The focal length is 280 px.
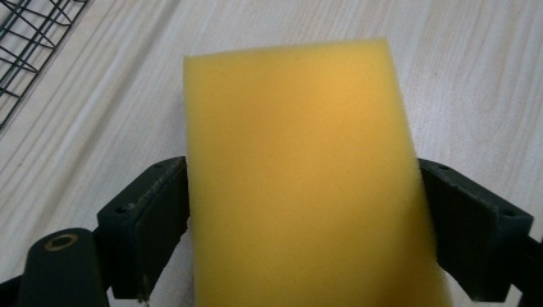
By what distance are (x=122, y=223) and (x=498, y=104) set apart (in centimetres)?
15.2

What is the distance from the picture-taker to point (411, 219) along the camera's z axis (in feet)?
0.257

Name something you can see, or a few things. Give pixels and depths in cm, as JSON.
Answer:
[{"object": "yellow sponge", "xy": [301, 178], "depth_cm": 7.8}, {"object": "basket", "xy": [30, 39], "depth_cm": 12.4}, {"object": "light wooden table", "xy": [480, 70], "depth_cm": 12.5}]

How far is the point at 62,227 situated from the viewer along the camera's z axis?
0.351 feet

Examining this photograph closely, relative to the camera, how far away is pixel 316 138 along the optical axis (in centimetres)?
8.1

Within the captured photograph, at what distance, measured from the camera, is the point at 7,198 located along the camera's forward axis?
0.109 meters

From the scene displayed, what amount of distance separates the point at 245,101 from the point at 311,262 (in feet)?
0.163

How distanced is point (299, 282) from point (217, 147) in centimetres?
4.3

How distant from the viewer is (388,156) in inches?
3.21

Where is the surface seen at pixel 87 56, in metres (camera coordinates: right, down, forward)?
(-0.082, -0.043, 0.123)

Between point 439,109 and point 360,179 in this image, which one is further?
point 439,109

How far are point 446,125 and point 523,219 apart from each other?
0.223ft

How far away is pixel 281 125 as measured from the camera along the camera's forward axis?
82mm

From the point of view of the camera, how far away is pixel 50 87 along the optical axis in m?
0.120

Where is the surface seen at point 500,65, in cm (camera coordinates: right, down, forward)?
(10.5, -4.0, 12.6)

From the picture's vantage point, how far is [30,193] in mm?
110

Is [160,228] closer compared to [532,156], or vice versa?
[160,228]

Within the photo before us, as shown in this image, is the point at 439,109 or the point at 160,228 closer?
the point at 160,228
